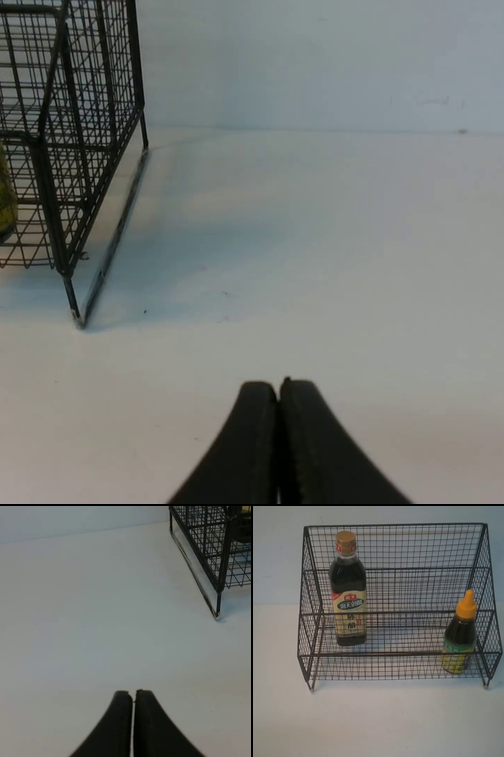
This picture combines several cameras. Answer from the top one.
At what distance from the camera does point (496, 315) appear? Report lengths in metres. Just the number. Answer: 0.360
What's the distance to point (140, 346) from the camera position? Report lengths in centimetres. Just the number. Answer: 33.8
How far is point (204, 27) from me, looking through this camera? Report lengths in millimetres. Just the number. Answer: 518
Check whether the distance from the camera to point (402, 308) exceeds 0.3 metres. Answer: yes
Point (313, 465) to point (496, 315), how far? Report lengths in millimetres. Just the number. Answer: 306
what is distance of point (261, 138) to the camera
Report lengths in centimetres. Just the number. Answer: 55.4
